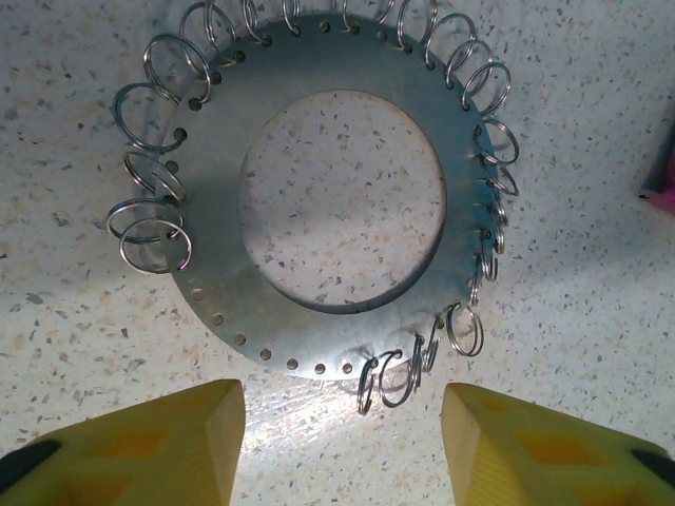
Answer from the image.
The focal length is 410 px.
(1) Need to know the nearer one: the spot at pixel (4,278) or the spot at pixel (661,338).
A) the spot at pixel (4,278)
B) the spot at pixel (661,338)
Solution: A)
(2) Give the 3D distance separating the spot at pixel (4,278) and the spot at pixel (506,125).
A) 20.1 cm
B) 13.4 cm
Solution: A)
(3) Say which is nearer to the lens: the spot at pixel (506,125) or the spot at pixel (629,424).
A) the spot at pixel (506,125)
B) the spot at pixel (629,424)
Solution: A)
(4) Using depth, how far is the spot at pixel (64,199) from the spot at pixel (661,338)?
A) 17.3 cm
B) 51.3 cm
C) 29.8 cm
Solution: C)
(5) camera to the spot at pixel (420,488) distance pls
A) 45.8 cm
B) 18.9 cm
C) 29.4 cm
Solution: B)
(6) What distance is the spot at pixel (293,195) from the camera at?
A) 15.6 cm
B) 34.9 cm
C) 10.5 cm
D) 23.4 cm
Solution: A)
